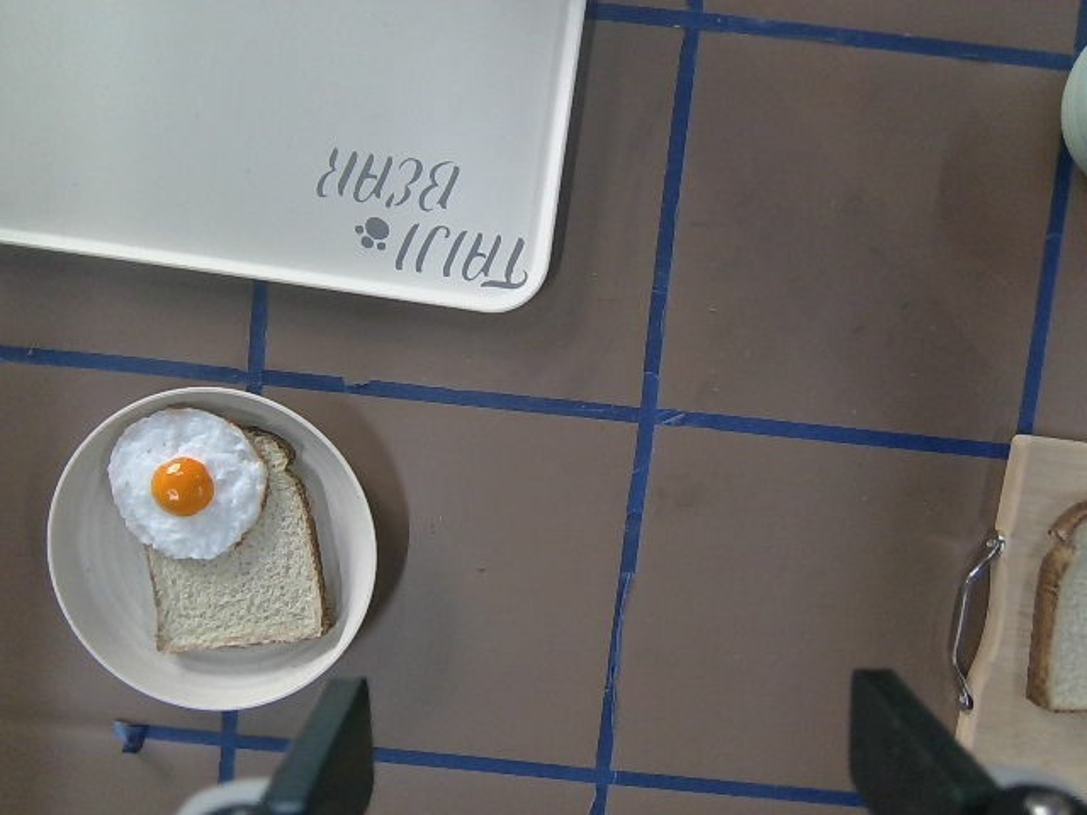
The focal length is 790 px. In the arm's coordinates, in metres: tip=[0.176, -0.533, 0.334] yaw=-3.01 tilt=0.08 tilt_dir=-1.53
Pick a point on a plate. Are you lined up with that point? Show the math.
Plate: pixel (99, 576)
Where the gripper would land: (565, 481)
Error right in the image: about -0.289 m
Error up in the image: about -0.050 m
Image right, in the arm's axes = (cos(yaw), sin(yaw)) = (cos(-3.01), sin(-3.01)) = (-0.991, -0.131)
Image up, in the arm's axes = (-sin(yaw), cos(yaw)) = (0.131, -0.991)
Move = error right * image right + error up * image up = -0.289 * (-0.991, -0.131) + (-0.050) * (0.131, -0.991) = (0.280, 0.087) m
New position = tip + move = (0.176, -0.533) + (0.280, 0.087) = (0.456, -0.446) m
Distance to move = sqrt(0.280^2 + 0.087^2) = 0.293 m
Lined up (within 0.02 m)? 0.293 >= 0.02, so no
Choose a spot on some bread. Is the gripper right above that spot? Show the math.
Bread: pixel (1058, 637)
Where the gripper would land: (565, 481)
Error right in the image: about 0.298 m
Error up in the image: about -0.101 m
Image right, in the arm's axes = (cos(yaw), sin(yaw)) = (cos(-3.01), sin(-3.01)) = (-0.991, -0.131)
Image up, in the arm's axes = (-sin(yaw), cos(yaw)) = (0.131, -0.991)
Move = error right * image right + error up * image up = 0.298 * (-0.991, -0.131) + (-0.101) * (0.131, -0.991) = (-0.309, 0.061) m
New position = tip + move = (0.176, -0.533) + (-0.309, 0.061) = (-0.133, -0.472) m
Distance to move = sqrt((-0.309)^2 + 0.061^2) = 0.315 m
Lined up (within 0.02 m)? 0.315 >= 0.02, so no
